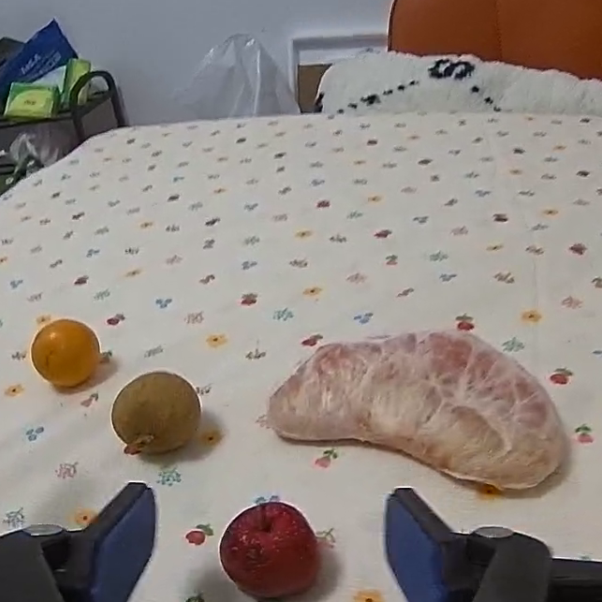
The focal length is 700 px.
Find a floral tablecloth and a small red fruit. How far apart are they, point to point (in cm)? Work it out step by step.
Floral tablecloth: pixel (436, 202), depth: about 33.8 cm
Small red fruit: pixel (270, 549), depth: about 16.5 cm
Difference in the image plane: about 14.4 cm
Depth difference = 33.8 - 16.5 = 17.3 cm
Straight-line distance = sqrt(difference in the image plane^2 + depth difference^2) = sqrt(14.4^2 + 17.3^2) = 22.5 cm
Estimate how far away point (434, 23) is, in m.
0.724
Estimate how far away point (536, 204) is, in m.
0.322
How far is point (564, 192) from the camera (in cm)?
32.9
